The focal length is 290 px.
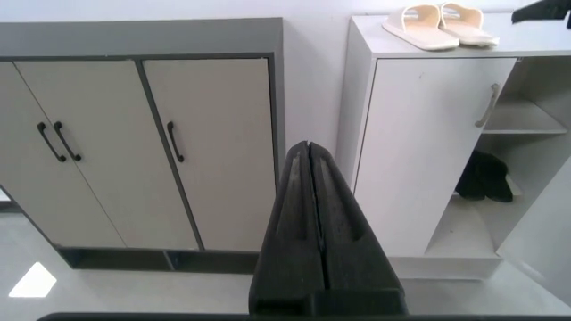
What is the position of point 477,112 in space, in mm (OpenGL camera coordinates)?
(433, 119, -646)

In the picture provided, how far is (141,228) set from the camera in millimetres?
988

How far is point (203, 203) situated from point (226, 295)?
1.377 feet

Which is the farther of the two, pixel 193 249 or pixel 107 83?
pixel 193 249

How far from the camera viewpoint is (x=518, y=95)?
881 millimetres

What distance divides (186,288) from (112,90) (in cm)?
77.3

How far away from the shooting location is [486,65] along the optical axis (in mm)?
576

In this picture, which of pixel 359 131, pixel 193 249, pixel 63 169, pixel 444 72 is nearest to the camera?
pixel 444 72

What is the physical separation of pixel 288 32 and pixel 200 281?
0.923 metres

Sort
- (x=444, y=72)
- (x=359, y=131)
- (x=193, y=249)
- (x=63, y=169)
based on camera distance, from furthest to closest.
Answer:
(x=193, y=249)
(x=63, y=169)
(x=359, y=131)
(x=444, y=72)

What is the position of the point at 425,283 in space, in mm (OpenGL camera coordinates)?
(539, -431, -1102)

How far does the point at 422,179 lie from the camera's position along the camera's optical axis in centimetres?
78.2

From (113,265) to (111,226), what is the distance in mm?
271

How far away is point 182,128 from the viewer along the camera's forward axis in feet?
2.342

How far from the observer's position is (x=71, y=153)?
2.576 ft

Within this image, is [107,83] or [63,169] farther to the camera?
[63,169]

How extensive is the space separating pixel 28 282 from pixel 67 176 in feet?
2.087

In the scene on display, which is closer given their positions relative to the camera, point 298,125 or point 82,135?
point 82,135

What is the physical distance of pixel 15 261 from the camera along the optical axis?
1.224m

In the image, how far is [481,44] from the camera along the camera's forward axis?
0.583 m

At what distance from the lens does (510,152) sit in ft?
3.056

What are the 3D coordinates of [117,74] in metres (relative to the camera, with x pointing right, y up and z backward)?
(-0.344, 0.196, -0.635)

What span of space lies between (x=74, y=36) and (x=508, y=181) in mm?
1286
